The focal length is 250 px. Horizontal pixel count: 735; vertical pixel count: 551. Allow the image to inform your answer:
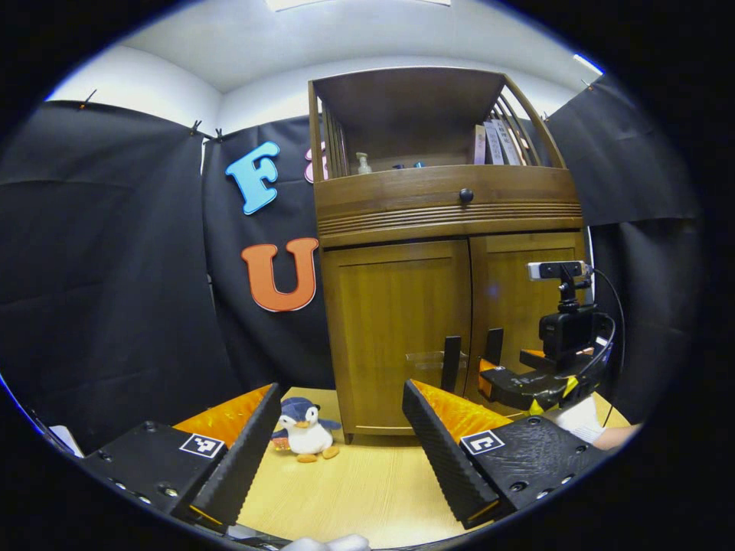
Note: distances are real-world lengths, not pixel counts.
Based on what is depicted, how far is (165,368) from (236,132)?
114.3 centimetres

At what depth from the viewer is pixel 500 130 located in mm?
529

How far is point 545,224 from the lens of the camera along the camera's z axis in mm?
358

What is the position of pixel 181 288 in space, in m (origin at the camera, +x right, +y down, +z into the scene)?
(-0.634, 0.050, 0.665)

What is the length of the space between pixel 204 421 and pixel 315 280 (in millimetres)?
800

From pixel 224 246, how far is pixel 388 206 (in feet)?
2.413

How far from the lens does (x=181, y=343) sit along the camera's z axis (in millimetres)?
619

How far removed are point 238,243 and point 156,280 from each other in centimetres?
37.3

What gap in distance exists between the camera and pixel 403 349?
1.460 ft

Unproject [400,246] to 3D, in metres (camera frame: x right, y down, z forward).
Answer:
(0.058, -0.056, 0.420)

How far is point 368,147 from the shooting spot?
751 mm

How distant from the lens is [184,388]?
1.900ft

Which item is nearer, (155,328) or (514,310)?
(514,310)

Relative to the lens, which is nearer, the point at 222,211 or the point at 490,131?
the point at 490,131

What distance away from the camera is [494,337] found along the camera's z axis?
41.0 cm

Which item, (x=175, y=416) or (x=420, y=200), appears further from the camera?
(x=175, y=416)

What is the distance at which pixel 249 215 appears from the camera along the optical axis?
86.6 cm

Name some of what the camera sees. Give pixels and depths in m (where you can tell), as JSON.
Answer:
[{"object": "closed shoe cabinet", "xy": [448, 252], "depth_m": 0.411}, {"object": "wooden floor", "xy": [356, 490]}]
